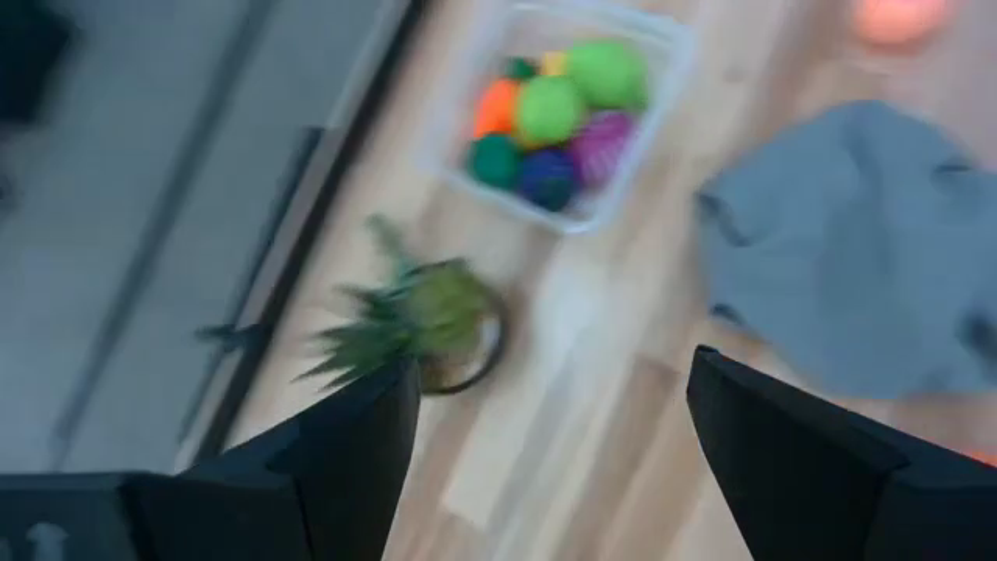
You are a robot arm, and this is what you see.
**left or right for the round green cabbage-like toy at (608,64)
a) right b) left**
a

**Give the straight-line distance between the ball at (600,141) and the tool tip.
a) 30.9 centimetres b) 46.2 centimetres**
a

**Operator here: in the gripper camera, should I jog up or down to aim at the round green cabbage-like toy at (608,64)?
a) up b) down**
a

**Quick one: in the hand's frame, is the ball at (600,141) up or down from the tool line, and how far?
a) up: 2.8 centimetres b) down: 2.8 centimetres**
a

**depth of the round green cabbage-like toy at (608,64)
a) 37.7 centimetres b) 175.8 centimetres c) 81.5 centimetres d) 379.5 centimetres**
a

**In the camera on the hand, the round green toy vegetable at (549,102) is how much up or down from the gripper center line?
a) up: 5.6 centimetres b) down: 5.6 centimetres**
a

